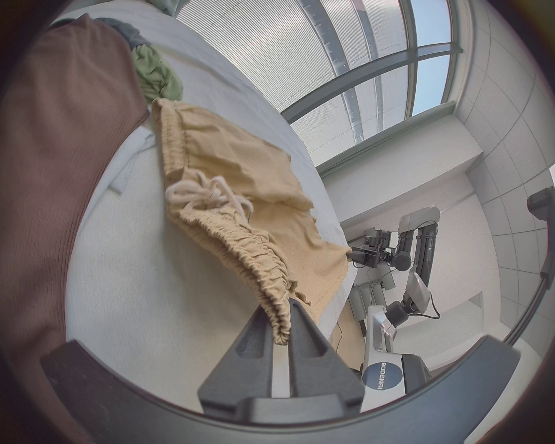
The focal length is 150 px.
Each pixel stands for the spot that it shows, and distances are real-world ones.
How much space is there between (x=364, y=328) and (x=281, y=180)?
3167mm

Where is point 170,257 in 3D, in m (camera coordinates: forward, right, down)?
(0.116, -0.097, 0.032)

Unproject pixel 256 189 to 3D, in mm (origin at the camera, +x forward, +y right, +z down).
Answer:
(218, -31, -50)

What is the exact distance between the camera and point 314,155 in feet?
6.384

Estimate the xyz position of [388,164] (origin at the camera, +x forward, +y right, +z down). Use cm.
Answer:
(170.7, 155.2, -81.9)

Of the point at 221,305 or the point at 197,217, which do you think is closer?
the point at 197,217

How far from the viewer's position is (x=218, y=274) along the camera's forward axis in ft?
0.498

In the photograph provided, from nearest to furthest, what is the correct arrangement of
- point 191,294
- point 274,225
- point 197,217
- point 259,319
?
point 259,319, point 197,217, point 191,294, point 274,225

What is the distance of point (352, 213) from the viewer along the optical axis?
1993 mm

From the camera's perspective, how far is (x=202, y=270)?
0.453 ft

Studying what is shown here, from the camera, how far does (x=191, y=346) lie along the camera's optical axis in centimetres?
9.4

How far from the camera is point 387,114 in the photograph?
1.390 metres

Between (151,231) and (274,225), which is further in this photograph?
(274,225)

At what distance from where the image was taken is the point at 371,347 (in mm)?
253

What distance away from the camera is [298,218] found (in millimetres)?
380

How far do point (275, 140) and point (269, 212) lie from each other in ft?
1.358

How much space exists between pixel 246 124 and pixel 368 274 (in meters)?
2.730

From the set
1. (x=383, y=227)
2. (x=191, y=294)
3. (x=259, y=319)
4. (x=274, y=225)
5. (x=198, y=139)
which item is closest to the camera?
(x=259, y=319)

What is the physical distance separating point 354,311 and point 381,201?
1.728 m

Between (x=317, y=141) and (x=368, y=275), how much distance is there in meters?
2.243

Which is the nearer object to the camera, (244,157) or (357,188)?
(244,157)

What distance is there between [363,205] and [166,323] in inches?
88.83

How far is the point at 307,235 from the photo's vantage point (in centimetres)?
37.7
